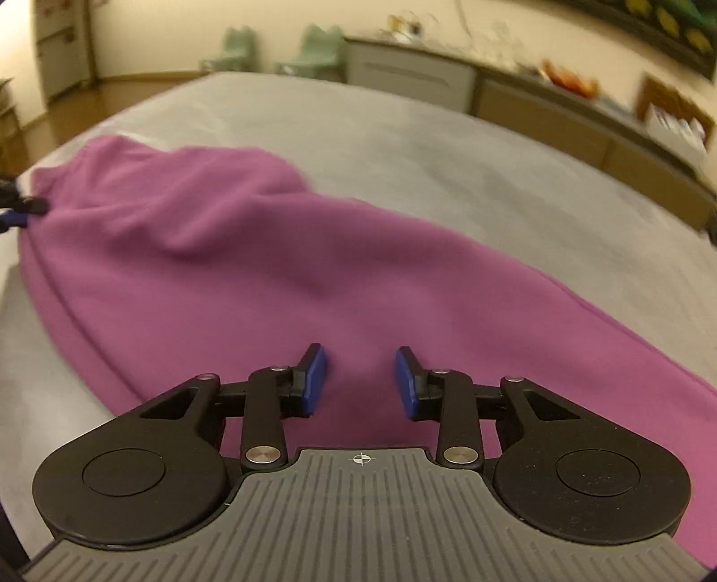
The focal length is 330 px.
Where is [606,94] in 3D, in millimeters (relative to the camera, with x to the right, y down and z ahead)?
(1129, -938, 1059)

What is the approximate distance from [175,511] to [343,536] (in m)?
0.030

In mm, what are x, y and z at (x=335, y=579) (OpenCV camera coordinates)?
(-5, 43, 36)

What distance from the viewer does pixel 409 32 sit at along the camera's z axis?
137.6 centimetres

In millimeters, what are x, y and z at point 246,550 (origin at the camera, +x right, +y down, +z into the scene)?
(-19, 41, 39)

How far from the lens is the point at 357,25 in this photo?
148.3 cm

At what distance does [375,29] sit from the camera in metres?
1.459

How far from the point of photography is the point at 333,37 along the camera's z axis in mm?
1598

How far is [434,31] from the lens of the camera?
131.8cm

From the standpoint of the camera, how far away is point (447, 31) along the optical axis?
1287 millimetres

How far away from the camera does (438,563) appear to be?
0.039 metres

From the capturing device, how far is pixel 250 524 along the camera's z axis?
0.145 ft

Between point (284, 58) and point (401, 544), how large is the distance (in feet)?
8.280

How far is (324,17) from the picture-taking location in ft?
5.020
